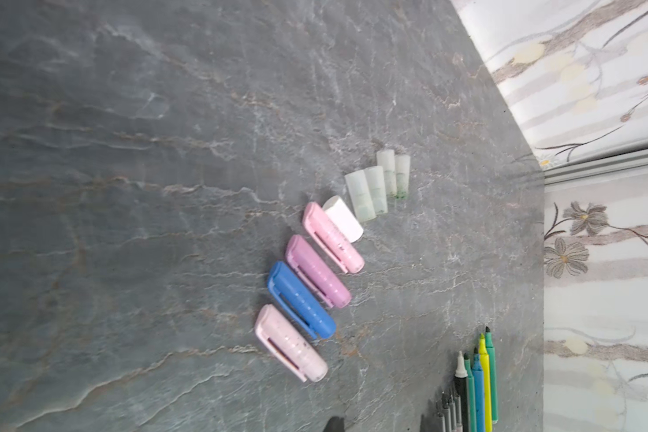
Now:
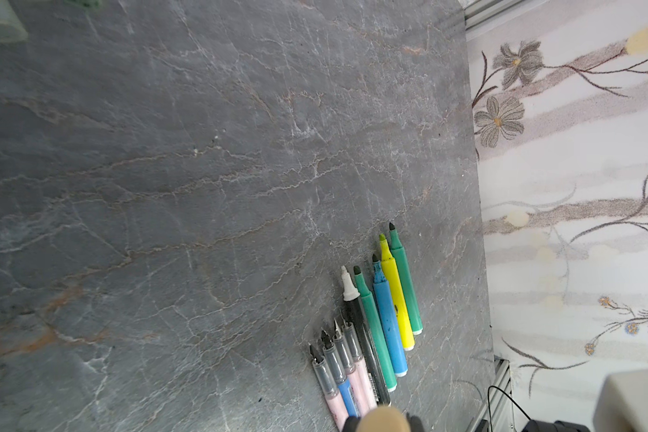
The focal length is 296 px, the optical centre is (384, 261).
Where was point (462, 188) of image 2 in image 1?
[532, 309]
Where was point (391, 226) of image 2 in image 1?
[487, 329]
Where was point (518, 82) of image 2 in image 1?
[585, 232]
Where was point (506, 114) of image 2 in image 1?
[572, 254]
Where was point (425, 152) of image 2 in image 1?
[511, 277]
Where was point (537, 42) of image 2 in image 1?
[603, 206]
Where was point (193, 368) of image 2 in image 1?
[389, 392]
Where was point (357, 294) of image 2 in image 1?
[466, 374]
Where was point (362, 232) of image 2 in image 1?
[470, 329]
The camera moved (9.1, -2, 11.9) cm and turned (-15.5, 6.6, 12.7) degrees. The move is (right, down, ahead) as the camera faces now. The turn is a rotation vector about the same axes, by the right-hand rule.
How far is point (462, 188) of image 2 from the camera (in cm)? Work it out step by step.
Same point in image 1: (532, 309)
Lens distortion: small
Corrected for the turn = (532, 309) rotated by (15.5, -6.6, -12.7) degrees = (490, 200)
Parallax in x = 490 - 462 = 28 px
Pixels from centre = 490 - 384 = 106 px
Depth = (focal length * move right - pixels from centre * move ahead) / parallax = (296 * 9.1 - 106 * 11.9) / 28 = (2693.6 - 1261.4) / 28 = 1432.2 / 28 = 51.1 cm
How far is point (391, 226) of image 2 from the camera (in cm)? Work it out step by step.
Same point in image 1: (487, 329)
Lens distortion: small
Corrected for the turn = (487, 329) rotated by (15.5, -6.6, -12.7) degrees = (452, 228)
Parallax in x = 452 - 391 = 61 px
Pixels from centre = 452 - 384 = 68 px
Depth = (focal length * move right - pixels from centre * move ahead) / parallax = (296 * 9.1 - 68 * 11.9) / 61 = (2693.6 - 809.2) / 61 = 1884.4 / 61 = 30.9 cm
